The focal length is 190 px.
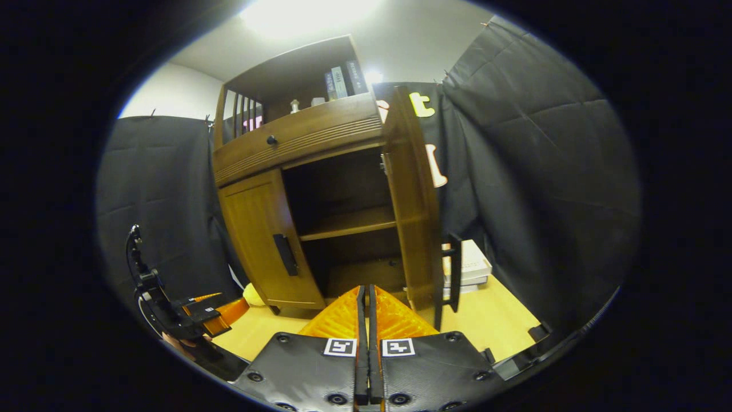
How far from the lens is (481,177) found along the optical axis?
911 millimetres

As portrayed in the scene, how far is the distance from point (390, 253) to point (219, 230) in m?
0.988

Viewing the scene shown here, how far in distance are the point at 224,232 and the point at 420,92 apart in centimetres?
171.9

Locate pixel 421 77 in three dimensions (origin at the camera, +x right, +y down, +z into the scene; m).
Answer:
(0.435, -1.215, 1.058)

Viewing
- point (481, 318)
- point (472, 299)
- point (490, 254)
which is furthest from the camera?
point (490, 254)

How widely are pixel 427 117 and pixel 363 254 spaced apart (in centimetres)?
109.7

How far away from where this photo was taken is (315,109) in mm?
397

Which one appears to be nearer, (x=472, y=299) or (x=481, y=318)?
(x=481, y=318)

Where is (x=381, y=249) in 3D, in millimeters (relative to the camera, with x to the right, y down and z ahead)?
(67, 208, 851)

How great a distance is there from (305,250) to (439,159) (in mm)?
1012

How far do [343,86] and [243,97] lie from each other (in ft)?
1.800

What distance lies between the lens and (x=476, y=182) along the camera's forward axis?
3.143 feet

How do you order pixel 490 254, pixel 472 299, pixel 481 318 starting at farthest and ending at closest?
pixel 490 254 → pixel 472 299 → pixel 481 318

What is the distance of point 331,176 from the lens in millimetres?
780

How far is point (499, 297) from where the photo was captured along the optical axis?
1.412 feet

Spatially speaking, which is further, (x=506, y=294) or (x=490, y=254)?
(x=490, y=254)

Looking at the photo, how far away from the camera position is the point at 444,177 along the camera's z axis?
1.092 m

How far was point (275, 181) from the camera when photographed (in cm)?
43.6

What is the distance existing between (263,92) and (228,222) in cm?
75.5

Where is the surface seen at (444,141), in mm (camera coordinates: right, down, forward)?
(523, -531, 1080)

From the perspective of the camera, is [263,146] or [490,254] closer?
[263,146]

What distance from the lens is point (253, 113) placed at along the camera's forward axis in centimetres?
70.5

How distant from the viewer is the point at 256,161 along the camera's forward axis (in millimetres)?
429
